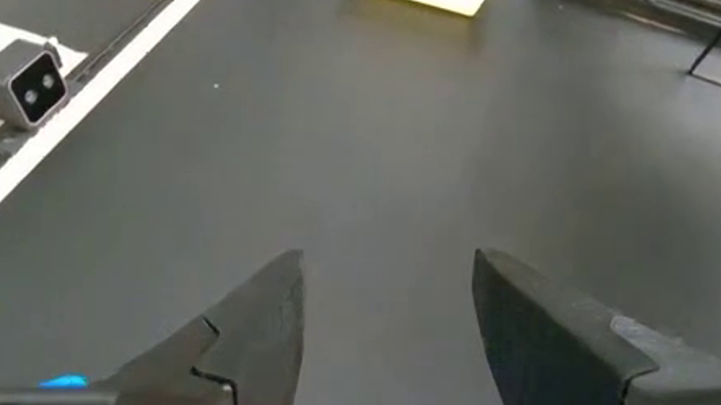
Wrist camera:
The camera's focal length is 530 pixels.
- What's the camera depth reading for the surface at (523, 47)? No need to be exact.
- 543 mm.
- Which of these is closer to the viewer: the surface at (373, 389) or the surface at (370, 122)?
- The surface at (373, 389).
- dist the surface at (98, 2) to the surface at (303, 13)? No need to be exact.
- 1612 mm.
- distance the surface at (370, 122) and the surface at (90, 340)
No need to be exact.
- 260 mm.
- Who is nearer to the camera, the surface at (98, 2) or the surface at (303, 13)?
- The surface at (303, 13).
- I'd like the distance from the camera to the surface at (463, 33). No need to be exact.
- 543 mm.
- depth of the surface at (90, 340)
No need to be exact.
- 303 mm.
